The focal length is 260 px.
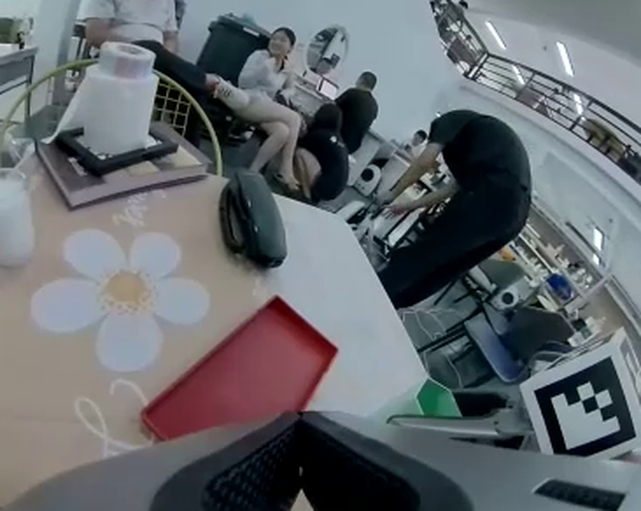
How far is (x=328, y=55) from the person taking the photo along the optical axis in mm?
2740

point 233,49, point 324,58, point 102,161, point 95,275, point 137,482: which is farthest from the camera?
point 324,58

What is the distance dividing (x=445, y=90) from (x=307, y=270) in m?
4.74

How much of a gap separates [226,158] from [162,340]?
2.23 metres

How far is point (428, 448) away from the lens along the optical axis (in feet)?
0.22

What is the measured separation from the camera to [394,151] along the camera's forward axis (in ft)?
11.60

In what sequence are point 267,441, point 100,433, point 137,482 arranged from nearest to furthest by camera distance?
point 137,482
point 267,441
point 100,433

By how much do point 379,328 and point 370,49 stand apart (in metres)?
3.66

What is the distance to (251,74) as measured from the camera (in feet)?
5.54

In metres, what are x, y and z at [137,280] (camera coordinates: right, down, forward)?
(-0.189, 0.023, 0.236)

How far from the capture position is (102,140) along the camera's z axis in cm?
26.9

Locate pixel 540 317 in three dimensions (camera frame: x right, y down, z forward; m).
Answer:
(1.308, 0.332, 1.309)

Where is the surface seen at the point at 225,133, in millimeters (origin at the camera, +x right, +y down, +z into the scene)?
(-797, -1062, 2103)

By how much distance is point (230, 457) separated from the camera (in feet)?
0.20

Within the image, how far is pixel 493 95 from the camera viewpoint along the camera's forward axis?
3.85 m

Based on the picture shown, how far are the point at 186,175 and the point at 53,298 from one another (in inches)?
10.87

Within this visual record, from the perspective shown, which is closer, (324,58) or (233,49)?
(233,49)

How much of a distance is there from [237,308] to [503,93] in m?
5.55

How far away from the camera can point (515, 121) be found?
369.6 centimetres

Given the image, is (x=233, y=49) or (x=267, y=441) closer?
(x=267, y=441)

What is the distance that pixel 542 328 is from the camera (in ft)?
4.17

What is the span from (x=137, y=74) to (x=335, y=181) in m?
2.03
